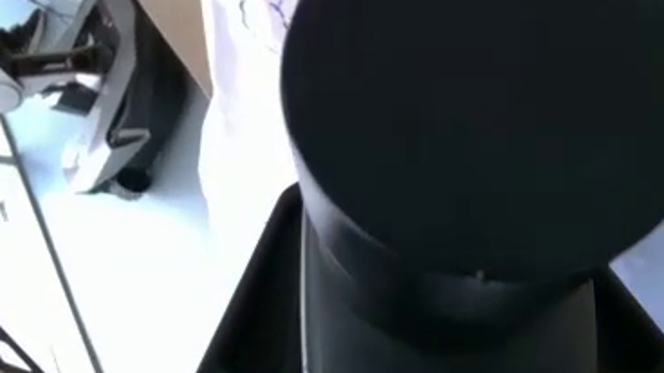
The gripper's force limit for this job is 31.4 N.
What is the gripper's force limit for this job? The gripper's force limit is 31.4 N.
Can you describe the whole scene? A large, dark, rounded object fills much of the middle and right of the view. Behind it are a pale, bright surface and some white material with faint markings. At the upper left there is a grey and black piece of equipment, with a small brownish area beside it.
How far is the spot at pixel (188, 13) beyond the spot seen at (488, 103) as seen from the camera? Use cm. 49 cm
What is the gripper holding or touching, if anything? A large dark object with a rounded end is right up against the camera, but it isn't clear whether the gripper is holding it.
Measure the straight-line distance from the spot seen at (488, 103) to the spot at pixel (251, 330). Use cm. 5 cm
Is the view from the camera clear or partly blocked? Partly blocked
